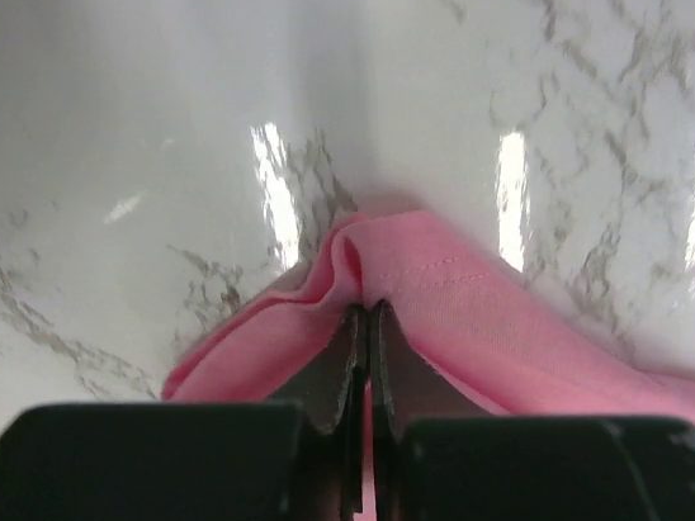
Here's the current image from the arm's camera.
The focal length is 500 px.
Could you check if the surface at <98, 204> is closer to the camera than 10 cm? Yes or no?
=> No
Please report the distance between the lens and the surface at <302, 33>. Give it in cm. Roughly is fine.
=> 12 cm
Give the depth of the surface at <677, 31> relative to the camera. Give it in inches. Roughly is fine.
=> 5 in
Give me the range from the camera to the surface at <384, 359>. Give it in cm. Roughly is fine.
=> 10 cm
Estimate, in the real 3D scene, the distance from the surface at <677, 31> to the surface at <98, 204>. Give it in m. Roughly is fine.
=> 0.16 m
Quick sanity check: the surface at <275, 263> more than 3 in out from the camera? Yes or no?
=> Yes
